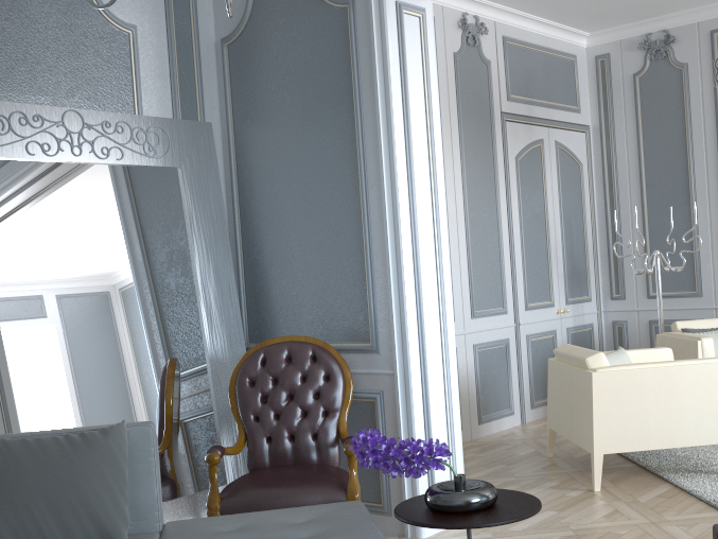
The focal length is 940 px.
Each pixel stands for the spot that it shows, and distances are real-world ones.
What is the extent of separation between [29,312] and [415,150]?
1.61m

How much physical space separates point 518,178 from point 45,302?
11.9 ft

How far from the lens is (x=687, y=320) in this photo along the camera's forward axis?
6020 mm

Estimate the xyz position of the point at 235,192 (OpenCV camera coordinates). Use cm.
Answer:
(-56, -35, 433)

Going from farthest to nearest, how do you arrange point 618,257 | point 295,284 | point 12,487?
point 618,257
point 295,284
point 12,487

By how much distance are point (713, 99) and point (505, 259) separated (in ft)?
6.24

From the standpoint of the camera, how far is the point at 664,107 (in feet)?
22.0

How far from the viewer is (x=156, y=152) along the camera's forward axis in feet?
13.2

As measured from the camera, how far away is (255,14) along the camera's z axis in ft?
13.8

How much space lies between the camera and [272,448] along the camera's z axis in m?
3.72

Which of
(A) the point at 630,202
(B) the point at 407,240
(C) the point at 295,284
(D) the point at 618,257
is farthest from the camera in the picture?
(A) the point at 630,202

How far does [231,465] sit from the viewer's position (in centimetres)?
402

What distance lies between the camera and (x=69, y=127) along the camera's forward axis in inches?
147

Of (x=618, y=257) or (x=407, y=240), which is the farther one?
(x=618, y=257)

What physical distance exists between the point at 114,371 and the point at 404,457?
4.99 feet

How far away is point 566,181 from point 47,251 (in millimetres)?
4231

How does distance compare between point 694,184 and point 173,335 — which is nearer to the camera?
point 173,335

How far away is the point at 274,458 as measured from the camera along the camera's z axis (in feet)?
12.2

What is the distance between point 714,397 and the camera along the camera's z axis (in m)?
4.30

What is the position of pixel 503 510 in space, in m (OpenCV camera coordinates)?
(0.39, 0.66, 2.53)

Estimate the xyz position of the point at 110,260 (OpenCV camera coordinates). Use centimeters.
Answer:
(-98, -4, 378)

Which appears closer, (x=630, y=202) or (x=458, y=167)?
(x=458, y=167)

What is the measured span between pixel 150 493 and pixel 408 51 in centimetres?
205
